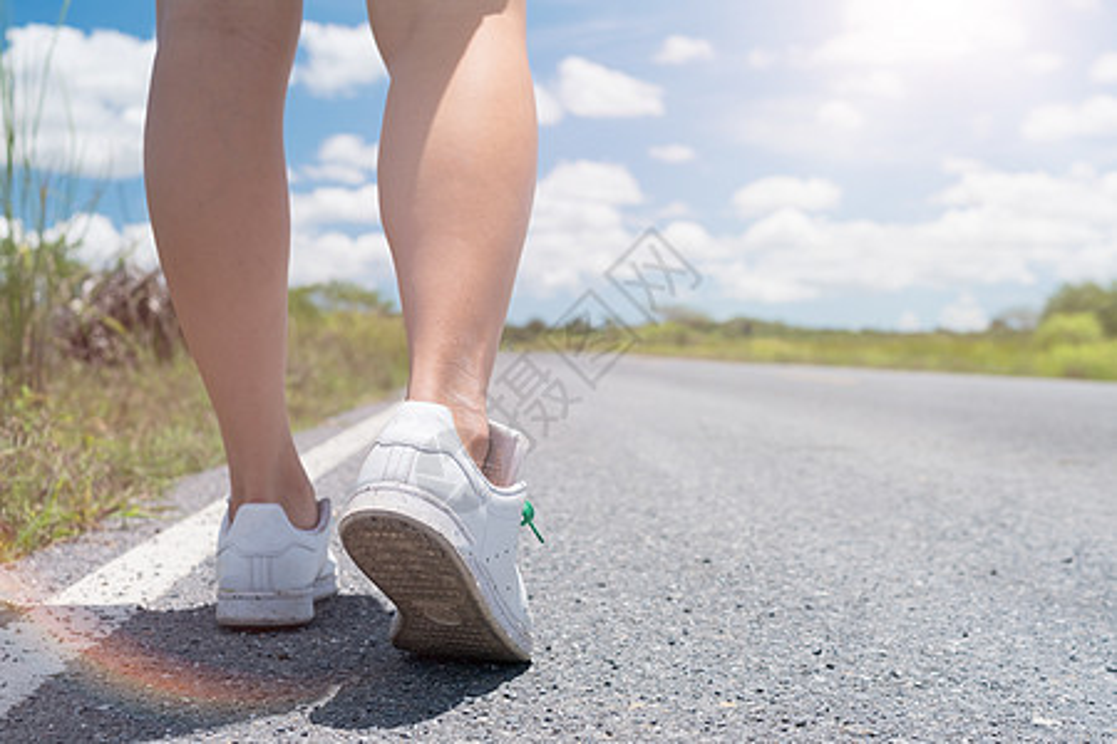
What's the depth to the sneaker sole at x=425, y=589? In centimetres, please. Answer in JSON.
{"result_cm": 113.0}
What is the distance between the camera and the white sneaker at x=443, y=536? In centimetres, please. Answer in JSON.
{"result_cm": 109.1}
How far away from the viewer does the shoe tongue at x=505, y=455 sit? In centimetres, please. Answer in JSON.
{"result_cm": 119.0}
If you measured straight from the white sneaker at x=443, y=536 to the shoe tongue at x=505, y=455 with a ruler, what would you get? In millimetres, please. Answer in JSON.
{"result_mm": 117}
